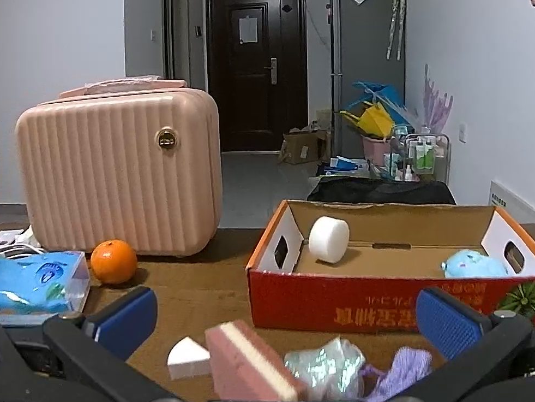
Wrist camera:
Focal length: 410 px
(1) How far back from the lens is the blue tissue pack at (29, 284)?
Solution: 15.4 inches
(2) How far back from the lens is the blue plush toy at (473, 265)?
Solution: 18.0 inches
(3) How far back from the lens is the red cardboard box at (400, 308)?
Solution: 15.2 inches
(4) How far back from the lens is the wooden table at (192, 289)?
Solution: 19.7 inches
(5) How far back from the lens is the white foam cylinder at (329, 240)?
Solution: 21.3 inches
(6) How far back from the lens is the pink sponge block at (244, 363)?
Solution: 10.5 inches
